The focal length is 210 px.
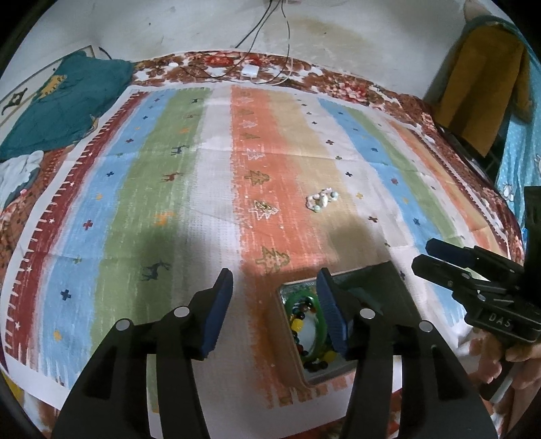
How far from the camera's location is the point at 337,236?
0.979ft

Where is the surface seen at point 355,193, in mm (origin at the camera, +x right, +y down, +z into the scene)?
(155, -56, 370)

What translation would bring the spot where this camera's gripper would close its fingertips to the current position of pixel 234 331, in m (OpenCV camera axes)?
(-0.040, 0.076, 0.060)

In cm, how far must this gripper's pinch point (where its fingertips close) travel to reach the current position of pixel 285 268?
12.2

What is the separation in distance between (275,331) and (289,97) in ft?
2.257

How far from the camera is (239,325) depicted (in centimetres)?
19.6

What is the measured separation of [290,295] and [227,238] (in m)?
0.113

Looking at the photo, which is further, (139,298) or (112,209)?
(112,209)

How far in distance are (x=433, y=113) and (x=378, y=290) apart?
131.7 centimetres

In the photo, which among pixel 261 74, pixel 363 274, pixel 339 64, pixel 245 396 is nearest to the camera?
pixel 245 396

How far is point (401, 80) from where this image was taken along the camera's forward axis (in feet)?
2.904

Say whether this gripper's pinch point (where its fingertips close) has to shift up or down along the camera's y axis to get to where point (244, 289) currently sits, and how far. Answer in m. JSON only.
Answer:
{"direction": "down", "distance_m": 0.040}

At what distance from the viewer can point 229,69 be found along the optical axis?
0.694 metres

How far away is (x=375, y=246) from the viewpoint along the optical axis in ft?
0.979

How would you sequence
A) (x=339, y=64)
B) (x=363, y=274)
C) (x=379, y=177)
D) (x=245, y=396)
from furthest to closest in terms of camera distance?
(x=339, y=64), (x=379, y=177), (x=363, y=274), (x=245, y=396)

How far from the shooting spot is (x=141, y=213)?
251mm

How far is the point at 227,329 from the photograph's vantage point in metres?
0.190

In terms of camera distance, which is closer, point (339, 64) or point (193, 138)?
point (193, 138)

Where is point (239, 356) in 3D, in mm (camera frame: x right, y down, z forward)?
(-34, 133, 174)

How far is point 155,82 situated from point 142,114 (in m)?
0.295

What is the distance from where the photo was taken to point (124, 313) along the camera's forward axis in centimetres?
16.7

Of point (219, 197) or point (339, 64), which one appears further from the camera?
point (339, 64)

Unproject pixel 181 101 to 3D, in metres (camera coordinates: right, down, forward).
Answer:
(-0.267, -0.353, 0.482)

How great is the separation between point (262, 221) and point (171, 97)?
1.724 feet

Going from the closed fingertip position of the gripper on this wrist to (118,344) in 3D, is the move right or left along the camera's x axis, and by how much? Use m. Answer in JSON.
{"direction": "left", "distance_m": 0.057}

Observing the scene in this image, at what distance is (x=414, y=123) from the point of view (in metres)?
0.852

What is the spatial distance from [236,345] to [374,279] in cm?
17.4
